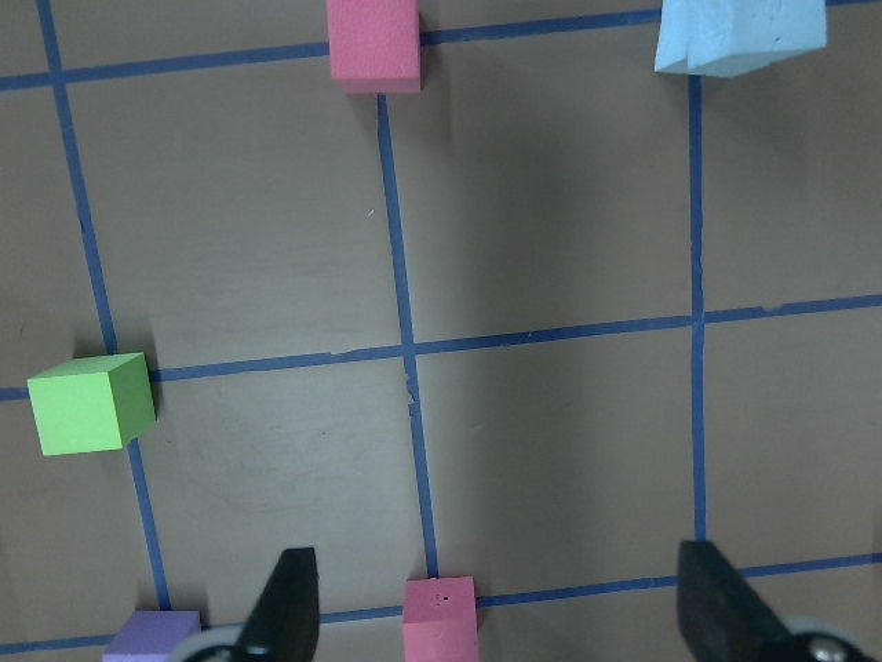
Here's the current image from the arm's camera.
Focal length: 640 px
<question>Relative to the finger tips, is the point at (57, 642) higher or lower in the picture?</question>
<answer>lower</answer>
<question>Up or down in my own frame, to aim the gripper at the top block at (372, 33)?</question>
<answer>up</answer>
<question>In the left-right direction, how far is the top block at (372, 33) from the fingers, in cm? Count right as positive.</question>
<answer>-6.2</answer>
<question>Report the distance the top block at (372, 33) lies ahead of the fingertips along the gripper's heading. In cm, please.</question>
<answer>29.0</answer>
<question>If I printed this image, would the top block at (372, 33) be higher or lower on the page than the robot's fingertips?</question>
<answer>higher</answer>
